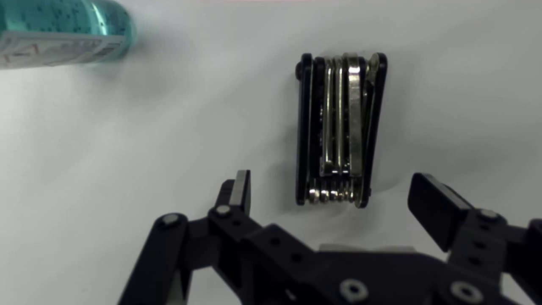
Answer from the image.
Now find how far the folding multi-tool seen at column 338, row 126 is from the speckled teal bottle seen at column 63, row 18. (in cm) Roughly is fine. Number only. 13
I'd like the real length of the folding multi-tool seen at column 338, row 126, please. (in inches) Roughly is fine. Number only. 3
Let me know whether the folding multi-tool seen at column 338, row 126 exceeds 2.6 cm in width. Yes.
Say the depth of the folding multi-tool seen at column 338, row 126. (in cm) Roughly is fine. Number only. 15
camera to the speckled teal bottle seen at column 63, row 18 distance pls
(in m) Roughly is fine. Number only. 0.12
